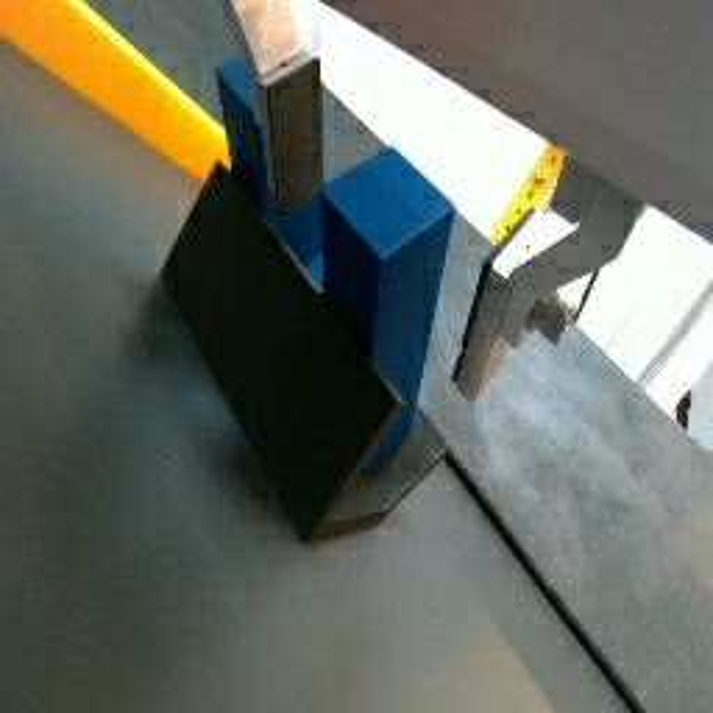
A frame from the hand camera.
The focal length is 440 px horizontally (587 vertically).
### Please determine whether pixel (x=686, y=672) is closer to the camera than the fixture @ (x=279, y=349). Yes or no?
no

### Measure pixel (x=686, y=672) to the fixture @ (x=279, y=349), straight line. No need to be exact.
13 in

### Taking pixel (x=174, y=511) as the closer one, how much farther is pixel (x=424, y=282)? No need to be exact.
1 in

### Is pixel (x=90, y=600) at a shallower depth than pixel (x=238, y=444)? Yes or no?
yes

### How far back from the lens is pixel (x=240, y=201)? No need to be exact.
7 in

### Camera-to-pixel (x=318, y=146) range? No need to be exact.
6 in

